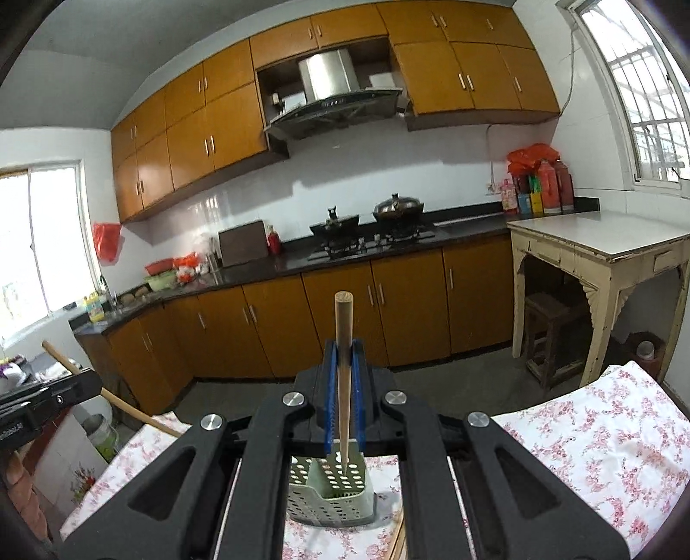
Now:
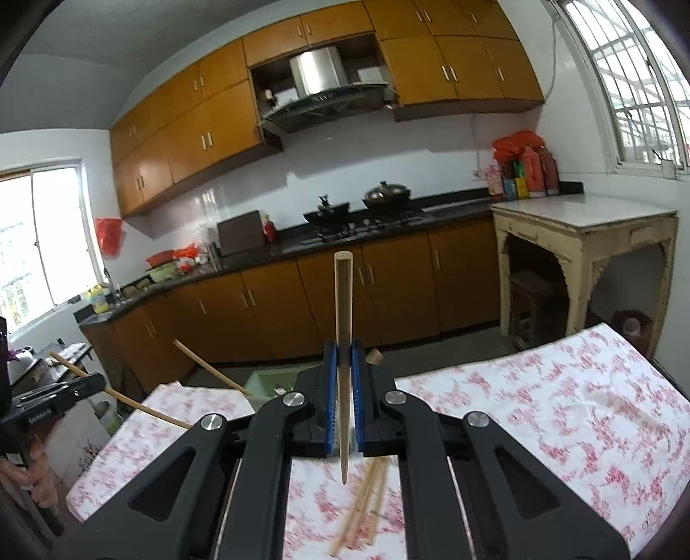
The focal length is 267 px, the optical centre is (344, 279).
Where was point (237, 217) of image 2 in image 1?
[240, 227]
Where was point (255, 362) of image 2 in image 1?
[255, 379]
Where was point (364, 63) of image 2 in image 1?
[377, 68]
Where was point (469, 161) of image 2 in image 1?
[483, 174]
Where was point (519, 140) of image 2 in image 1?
[535, 153]
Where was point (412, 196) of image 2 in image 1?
[425, 210]
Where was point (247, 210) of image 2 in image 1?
[250, 219]
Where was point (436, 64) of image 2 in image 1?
[452, 71]
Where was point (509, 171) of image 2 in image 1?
[524, 185]
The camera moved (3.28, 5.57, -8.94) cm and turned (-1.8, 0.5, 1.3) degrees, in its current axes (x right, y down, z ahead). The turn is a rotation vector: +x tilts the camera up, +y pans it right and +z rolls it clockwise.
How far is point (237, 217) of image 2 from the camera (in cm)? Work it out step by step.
In image 1: (240, 227)
Lens distortion: too large to triangulate
Depth by eye ≈ 201.6 cm
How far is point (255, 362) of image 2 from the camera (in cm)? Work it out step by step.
In image 1: (255, 379)
Lens distortion: too large to triangulate
Depth by eye ≈ 184.5 cm
